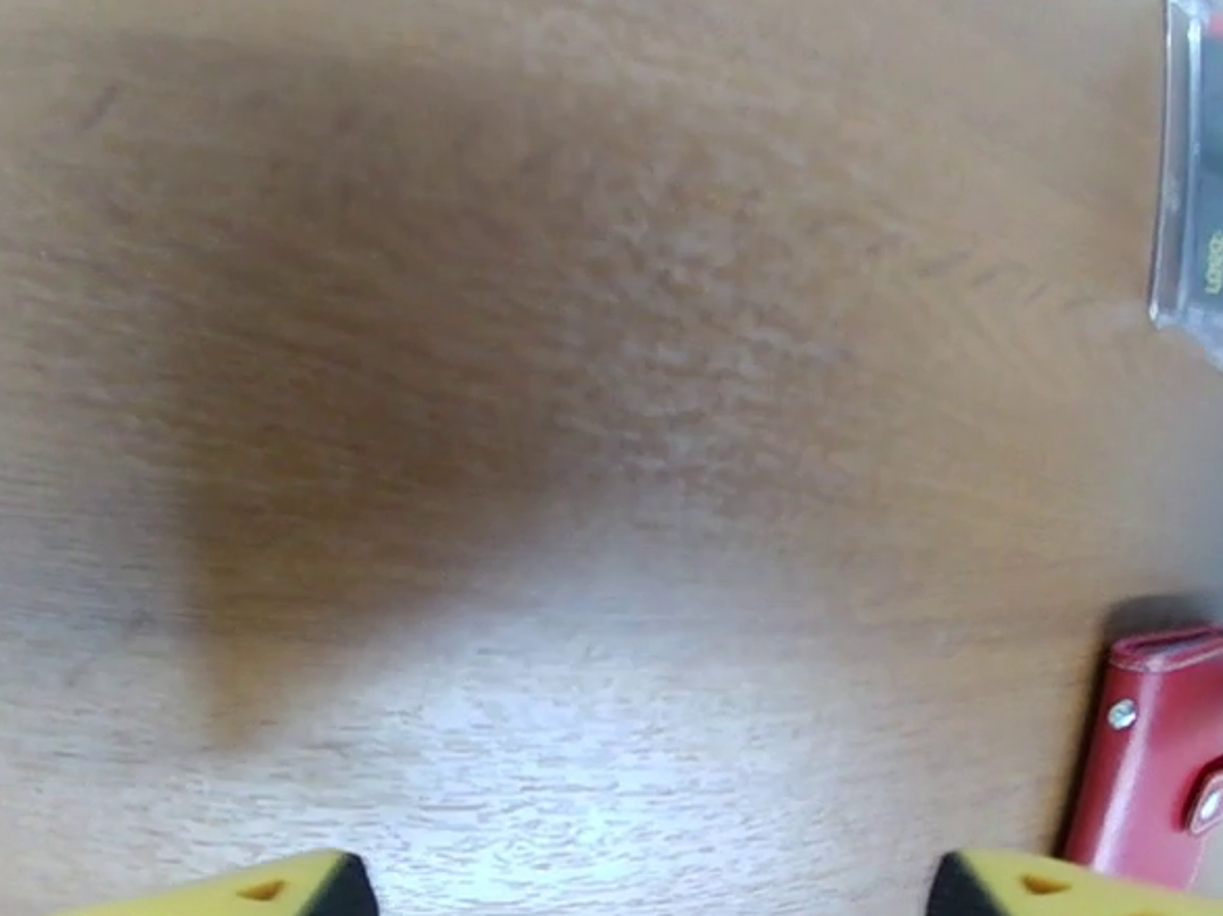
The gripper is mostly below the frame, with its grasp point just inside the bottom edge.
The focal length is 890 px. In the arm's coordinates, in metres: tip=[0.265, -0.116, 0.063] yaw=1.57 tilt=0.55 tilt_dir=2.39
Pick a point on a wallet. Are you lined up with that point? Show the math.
Wallet: pixel (1163, 762)
Where the gripper would land: (552, 718)
Offset right in the image ≈ 0.158 m
Offset up in the image ≈ -0.042 m
Image right, in the arm's axes = (cos(yaw), sin(yaw)) = (cos(1.57), sin(1.57)) = (0.001, 1.000)
Image up, in the arm's axes = (-sin(yaw), cos(yaw)) = (-1.000, 0.001)
Move = offset right × image right + offset up × image up = 0.158 × (0.001, 1.000) + (-0.042) × (-1.000, 0.001) = (0.042, 0.158) m
New position = tip + move = (0.265, -0.116) + (0.042, 0.158) = (0.307, 0.042) m
Length of the move = √(0.042² + 0.158²) = 0.163 m
Lined up (within 0.02 m)? 0.163 ≥ 0.02, so no
